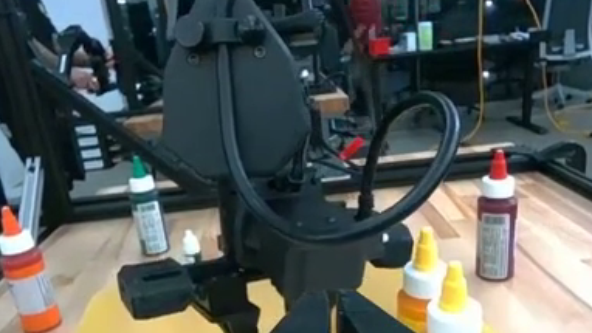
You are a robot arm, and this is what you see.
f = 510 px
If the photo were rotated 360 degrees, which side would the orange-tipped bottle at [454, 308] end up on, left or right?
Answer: Right.
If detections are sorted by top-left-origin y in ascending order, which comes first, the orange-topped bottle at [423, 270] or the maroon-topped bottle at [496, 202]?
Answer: The maroon-topped bottle.
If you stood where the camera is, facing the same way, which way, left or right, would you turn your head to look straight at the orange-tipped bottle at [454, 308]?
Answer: Right.
